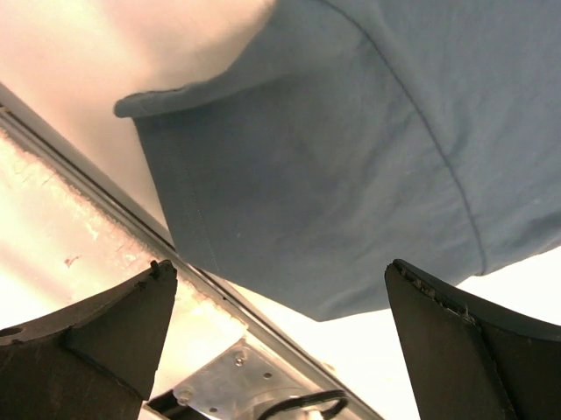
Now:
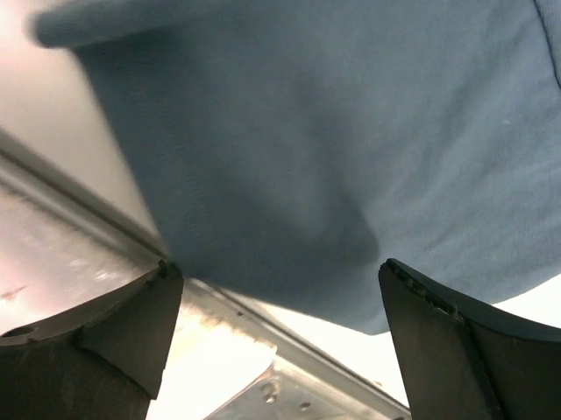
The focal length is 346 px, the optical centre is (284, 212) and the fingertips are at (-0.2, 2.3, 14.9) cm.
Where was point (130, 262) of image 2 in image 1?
[149, 247]
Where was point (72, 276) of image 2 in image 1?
[110, 253]
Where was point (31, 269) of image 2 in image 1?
[85, 245]
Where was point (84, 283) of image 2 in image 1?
[118, 258]
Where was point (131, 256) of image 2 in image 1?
[150, 243]
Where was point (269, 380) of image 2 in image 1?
[240, 348]
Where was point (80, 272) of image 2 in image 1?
[116, 250]
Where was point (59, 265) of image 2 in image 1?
[103, 244]
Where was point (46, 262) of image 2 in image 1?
[95, 242]
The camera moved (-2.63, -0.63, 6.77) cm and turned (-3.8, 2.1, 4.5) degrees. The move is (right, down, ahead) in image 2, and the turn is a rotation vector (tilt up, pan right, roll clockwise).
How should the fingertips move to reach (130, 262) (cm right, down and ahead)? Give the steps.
Same point in image 1: (149, 247)
Lens distortion: small
Without the rotation = (149, 247) rotated by (3.8, -2.1, -4.5) degrees = (137, 235)
Parallax in y = 235 - 262 = -27 px
Pixels from centre = 235 - 212 = 23 px
Depth = (focal length × move down - pixels from centre × move ahead) / parallax = (346 × (-0.63) - 23 × 6.77) / (-27) = (-217.98 - 155.71) / (-27) = -373.69 / (-27) = 13.8 cm
Right of the camera = (x - centre x) × depth / focal length = (130 - 284) × 13.8 / 346 = -6.1 cm
Down from the camera = (y - centre y) × depth / focal length = (262 - 212) × 13.8 / 346 = 2.0 cm
Offset = (right, down, depth) - fingertips = (-6.1, 2.0, 13.8) - (-0.2, 2.3, 14.9) = (-5.9, -0.3, -1.1) cm
Between the fingers? no
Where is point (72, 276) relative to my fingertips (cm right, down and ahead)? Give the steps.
Same point in image 1: (110, 253)
Lens distortion: small
Without the rotation = (110, 253) rotated by (3.8, -2.1, -4.5) degrees = (98, 245)
Parallax in y = 245 - 276 = -31 px
Pixels from centre = 245 - 212 = 33 px
Depth = (focal length × move down - pixels from centre × move ahead) / parallax = (346 × (-0.63) - 33 × 6.77) / (-31) = (-217.98 - 223.41) / (-31) = -441.39 / (-31) = 14.2 cm
Right of the camera = (x - centre x) × depth / focal length = (72 - 284) × 14.2 / 346 = -8.7 cm
Down from the camera = (y - centre y) × depth / focal length = (276 - 212) × 14.2 / 346 = 2.6 cm
Offset = (right, down, depth) - fingertips = (-8.7, 2.6, 14.2) - (-0.2, 2.3, 14.9) = (-8.5, 0.3, -0.7) cm
Between the fingers? no
